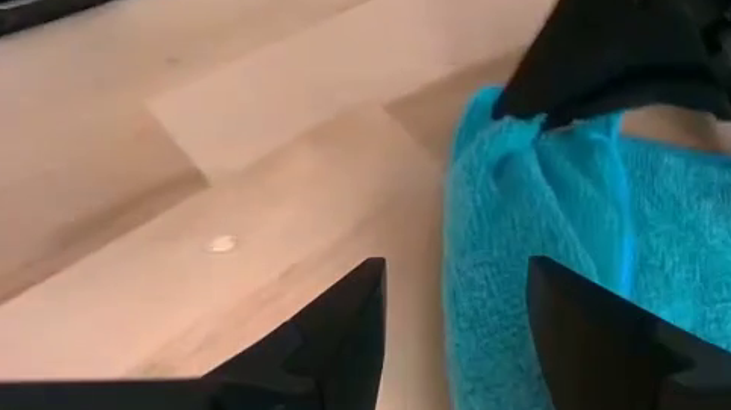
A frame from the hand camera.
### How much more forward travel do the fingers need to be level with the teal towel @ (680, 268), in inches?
2.0 inches

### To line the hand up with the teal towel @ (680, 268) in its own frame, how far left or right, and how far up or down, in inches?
right by 3.2 inches and down by 1.1 inches

